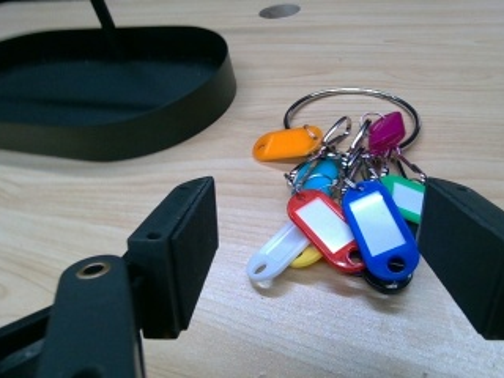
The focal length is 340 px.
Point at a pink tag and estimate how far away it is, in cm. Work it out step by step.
Pixel: (388, 129)
Endpoints: (369, 143), (402, 124)
Size in pixels = √((402 - 369)² + (143 - 124)²) = 38 px
True size ≈ 2.2 cm
Depth = focal length × true size / size in pixels = 340 × 2.2 / 38 = 19.7 cm
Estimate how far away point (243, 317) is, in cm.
14.2
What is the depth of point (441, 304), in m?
0.136
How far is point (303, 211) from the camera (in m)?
0.158
